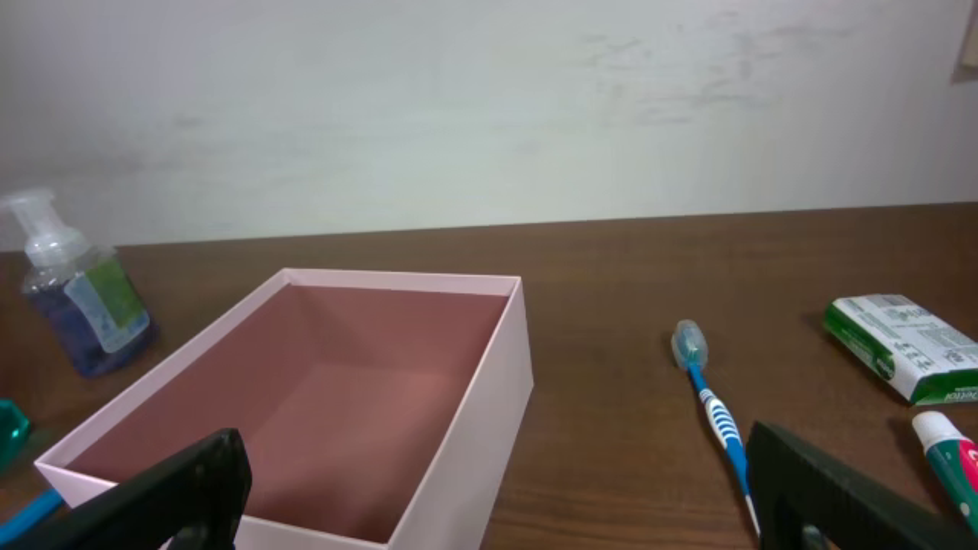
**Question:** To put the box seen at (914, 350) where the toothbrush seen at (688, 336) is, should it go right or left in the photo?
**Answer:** left

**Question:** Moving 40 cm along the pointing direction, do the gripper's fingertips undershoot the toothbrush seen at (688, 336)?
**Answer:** no

